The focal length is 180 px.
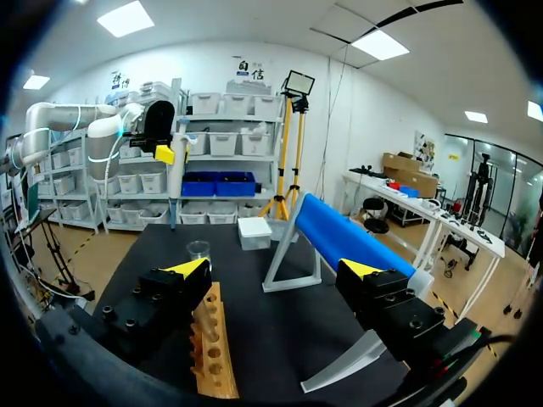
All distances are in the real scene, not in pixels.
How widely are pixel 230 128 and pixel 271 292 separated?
2.03 meters

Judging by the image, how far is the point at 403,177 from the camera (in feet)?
8.18

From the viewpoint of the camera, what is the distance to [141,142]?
0.26 meters

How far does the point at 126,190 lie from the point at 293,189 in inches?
79.32

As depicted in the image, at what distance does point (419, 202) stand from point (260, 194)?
1.73 meters

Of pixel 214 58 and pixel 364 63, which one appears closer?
pixel 214 58

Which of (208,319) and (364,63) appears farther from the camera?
(364,63)

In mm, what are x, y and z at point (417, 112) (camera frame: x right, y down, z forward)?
(3267, -1977, 2793)

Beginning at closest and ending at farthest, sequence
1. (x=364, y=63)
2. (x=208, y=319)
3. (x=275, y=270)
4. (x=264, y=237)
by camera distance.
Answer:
(x=208, y=319), (x=275, y=270), (x=264, y=237), (x=364, y=63)

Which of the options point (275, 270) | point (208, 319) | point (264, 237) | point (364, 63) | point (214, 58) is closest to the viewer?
point (208, 319)

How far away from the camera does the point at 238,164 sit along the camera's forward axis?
2324mm

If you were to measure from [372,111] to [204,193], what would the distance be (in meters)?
2.96

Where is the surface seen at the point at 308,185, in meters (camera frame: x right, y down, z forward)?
(0.500, -0.194, 2.676)

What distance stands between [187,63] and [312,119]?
6.459ft

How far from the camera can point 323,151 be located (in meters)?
2.56

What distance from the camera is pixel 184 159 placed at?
0.28m

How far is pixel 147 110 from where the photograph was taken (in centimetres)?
25.5

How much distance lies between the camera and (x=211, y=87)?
1901 mm

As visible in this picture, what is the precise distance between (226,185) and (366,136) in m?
2.43

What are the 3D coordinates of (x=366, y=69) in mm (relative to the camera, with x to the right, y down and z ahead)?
(1584, -2215, 2199)

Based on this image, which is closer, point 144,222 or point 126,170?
point 144,222

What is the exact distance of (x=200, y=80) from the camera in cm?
182.9

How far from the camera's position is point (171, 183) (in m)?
0.28
